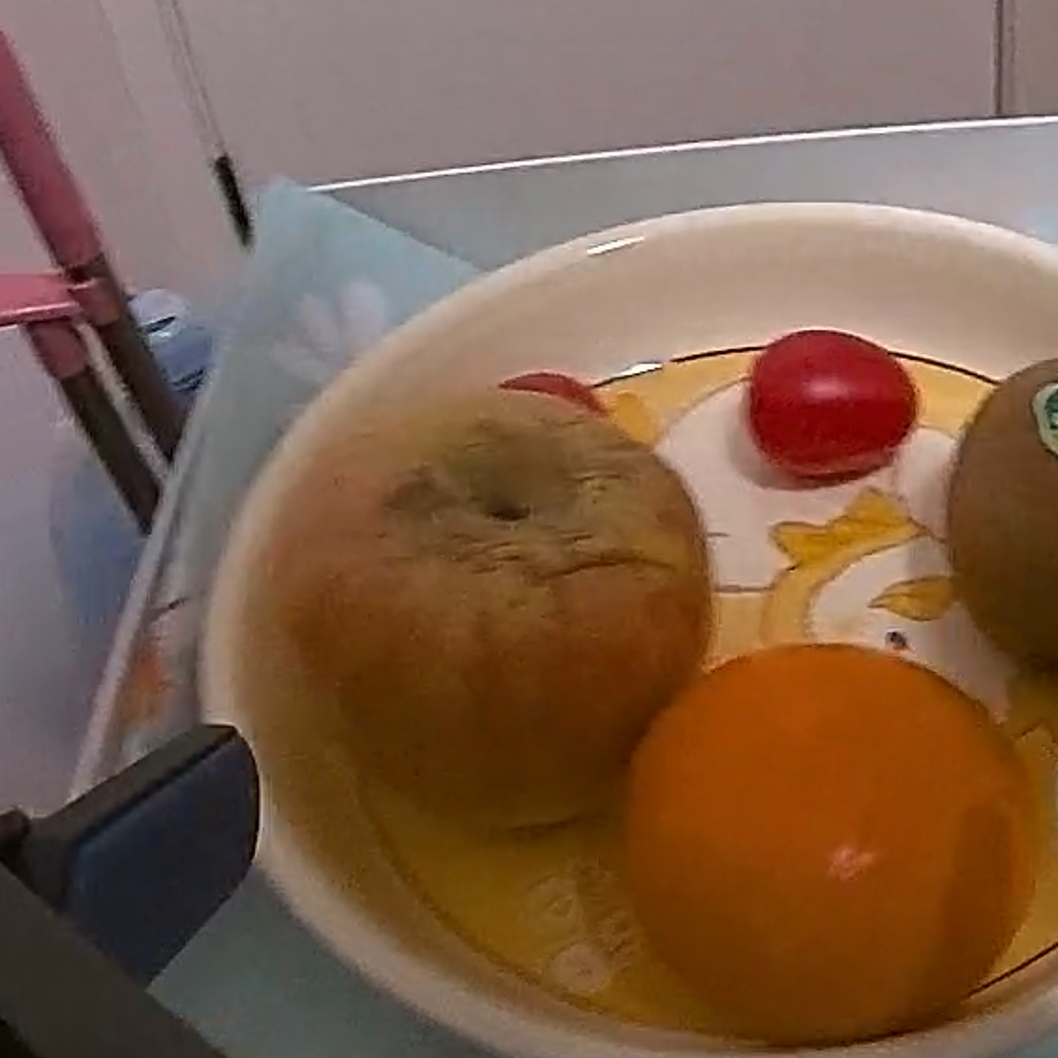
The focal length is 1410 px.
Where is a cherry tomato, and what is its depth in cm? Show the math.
Pixel: (828, 400)
Endpoints: (741, 408), (920, 408)
Span in the image = 920 − 741 = 179 px
Physical span ≈ 3.6 cm
Depth = focal length × physical span / span in the image = 1410 × 3.6 / 179 = 28.4 cm
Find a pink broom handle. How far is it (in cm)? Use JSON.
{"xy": [30, 147], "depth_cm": 42.8}
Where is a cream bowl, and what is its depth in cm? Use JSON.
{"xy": [377, 362], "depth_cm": 29.2}
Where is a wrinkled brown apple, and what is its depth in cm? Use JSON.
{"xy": [490, 597], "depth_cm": 19.8}
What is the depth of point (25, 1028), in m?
0.068
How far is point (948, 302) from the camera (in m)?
0.303
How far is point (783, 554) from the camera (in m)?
0.276
